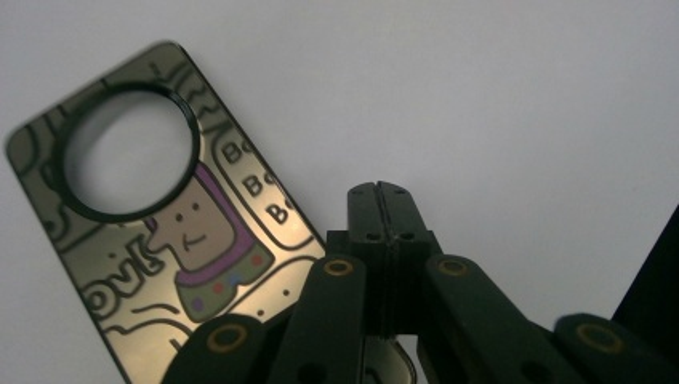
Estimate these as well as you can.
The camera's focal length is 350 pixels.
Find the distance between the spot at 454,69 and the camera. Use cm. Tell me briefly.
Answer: Depth: 14.9 centimetres.
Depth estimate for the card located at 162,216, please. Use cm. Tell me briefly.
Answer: It's 12.5 centimetres away.
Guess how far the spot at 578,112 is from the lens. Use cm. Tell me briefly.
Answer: 14.3 centimetres.
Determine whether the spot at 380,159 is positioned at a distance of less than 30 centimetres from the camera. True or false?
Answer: true
